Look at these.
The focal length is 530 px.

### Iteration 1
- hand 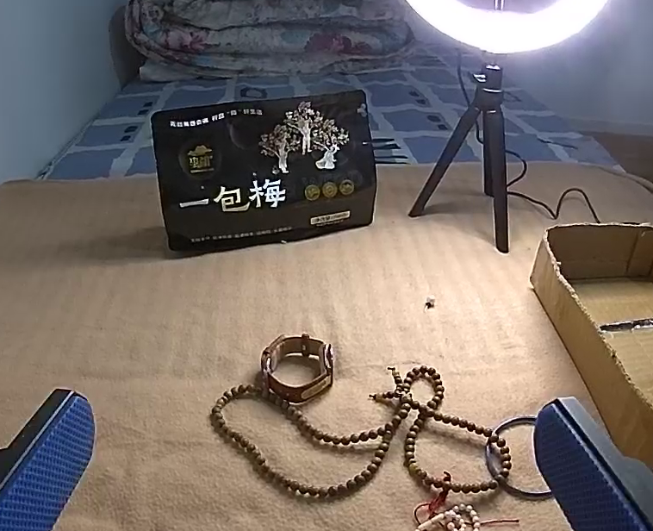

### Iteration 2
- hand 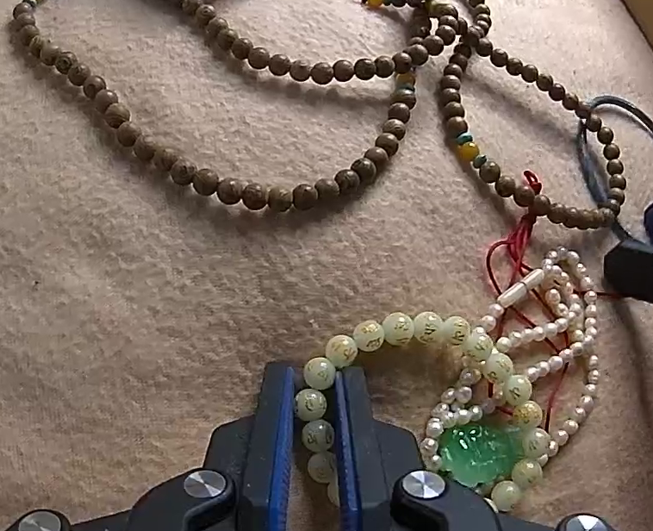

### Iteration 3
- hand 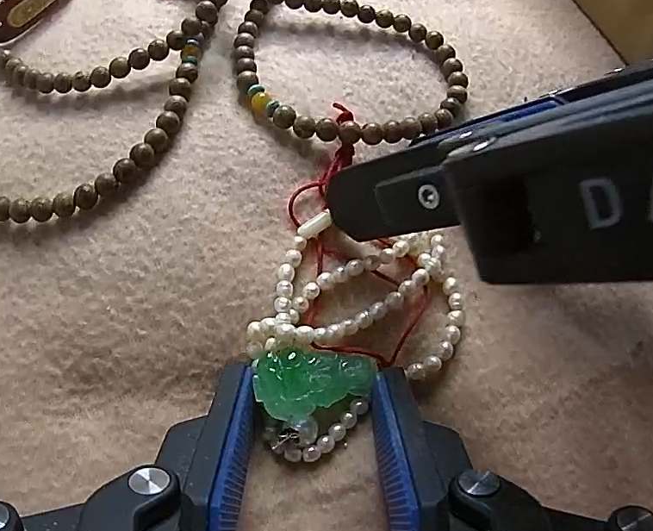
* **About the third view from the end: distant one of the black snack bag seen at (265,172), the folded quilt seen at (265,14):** The folded quilt.

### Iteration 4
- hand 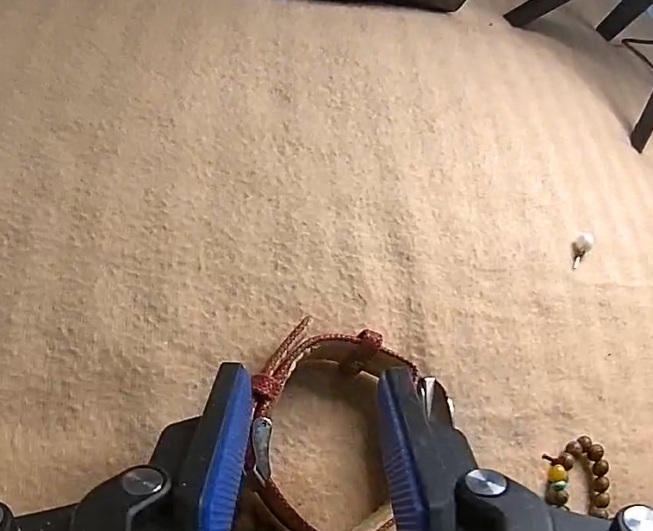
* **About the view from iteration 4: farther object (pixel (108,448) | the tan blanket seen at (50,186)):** The tan blanket seen at (50,186).

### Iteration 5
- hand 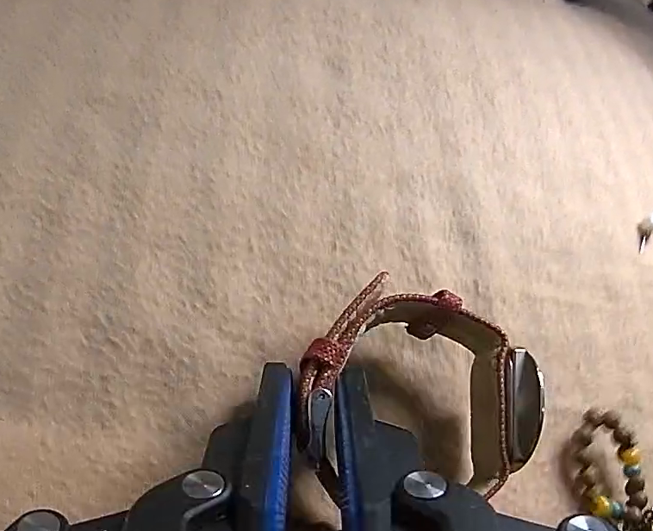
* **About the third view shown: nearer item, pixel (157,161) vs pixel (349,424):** Pixel (349,424).
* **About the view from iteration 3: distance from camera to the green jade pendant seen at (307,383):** 12.0 centimeters.

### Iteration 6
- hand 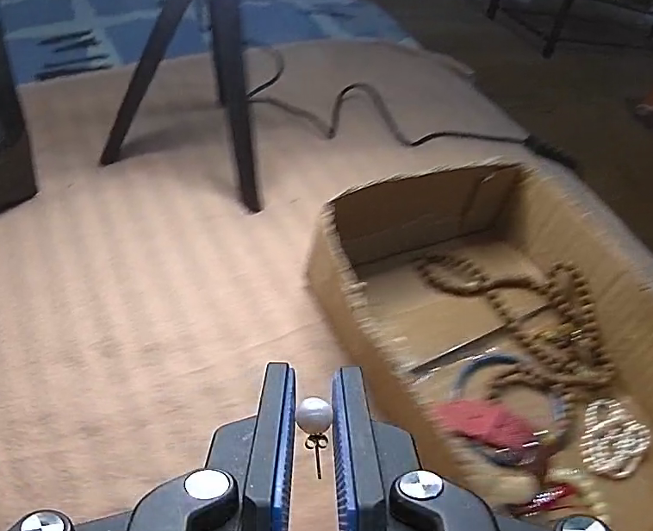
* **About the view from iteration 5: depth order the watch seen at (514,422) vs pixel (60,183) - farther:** Pixel (60,183).
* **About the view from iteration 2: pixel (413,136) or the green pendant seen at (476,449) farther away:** Pixel (413,136).
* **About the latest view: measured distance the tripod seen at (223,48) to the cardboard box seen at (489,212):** 21.6 centimeters.
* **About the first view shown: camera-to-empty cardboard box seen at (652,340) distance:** 43.5 centimeters.
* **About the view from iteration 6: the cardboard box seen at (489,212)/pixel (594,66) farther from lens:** Pixel (594,66).
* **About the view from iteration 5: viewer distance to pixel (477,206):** 17.7 centimeters.
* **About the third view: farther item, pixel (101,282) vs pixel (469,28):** Pixel (469,28).
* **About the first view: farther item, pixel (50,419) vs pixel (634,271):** Pixel (634,271).
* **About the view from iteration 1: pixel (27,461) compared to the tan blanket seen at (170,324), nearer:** Pixel (27,461).
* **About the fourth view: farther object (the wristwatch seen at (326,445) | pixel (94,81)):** Pixel (94,81).
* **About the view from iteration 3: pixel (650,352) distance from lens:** 14.0 centimeters.
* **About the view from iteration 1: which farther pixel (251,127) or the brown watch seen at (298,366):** Pixel (251,127).
